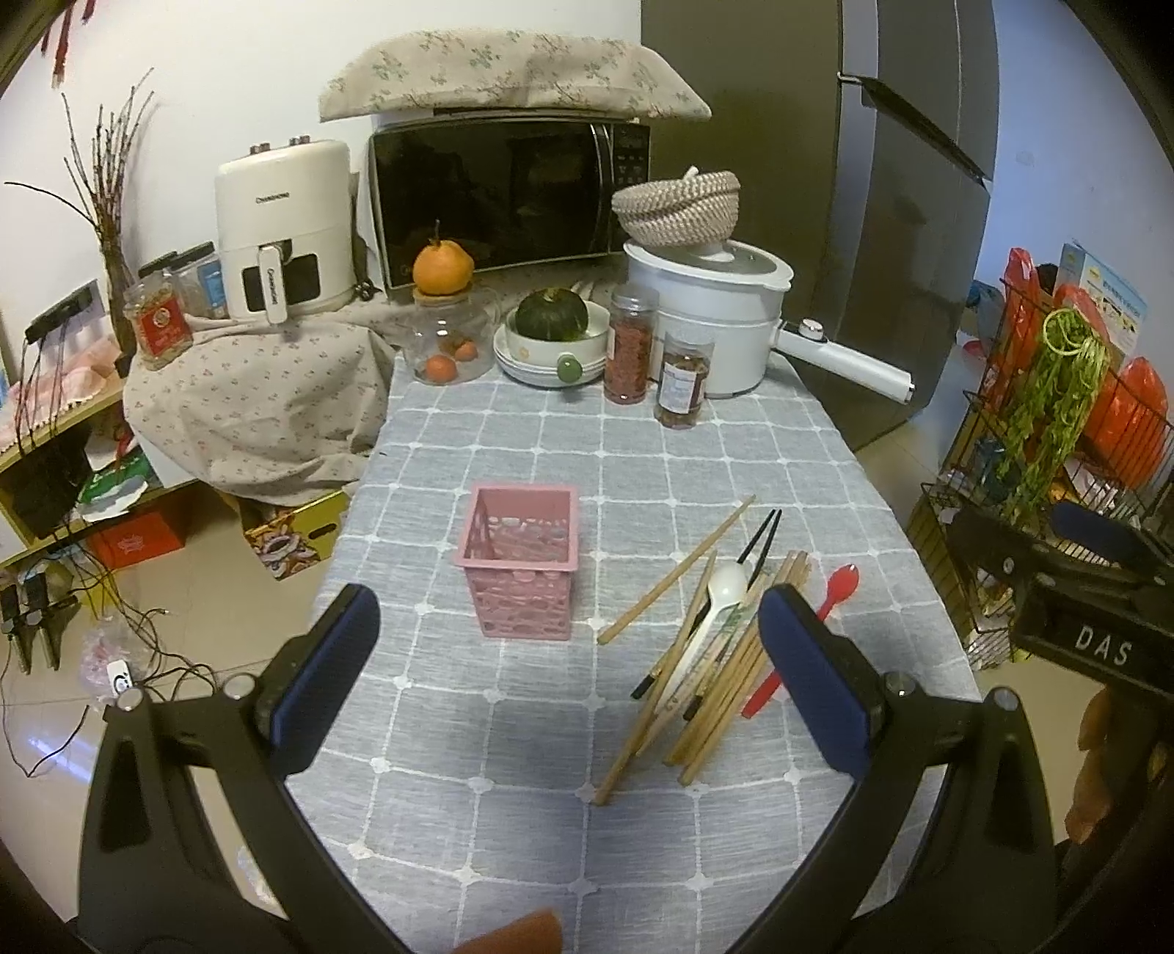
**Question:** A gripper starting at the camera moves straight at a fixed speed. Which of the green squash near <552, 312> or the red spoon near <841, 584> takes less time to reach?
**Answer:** the red spoon

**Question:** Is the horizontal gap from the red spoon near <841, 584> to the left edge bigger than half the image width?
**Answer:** yes

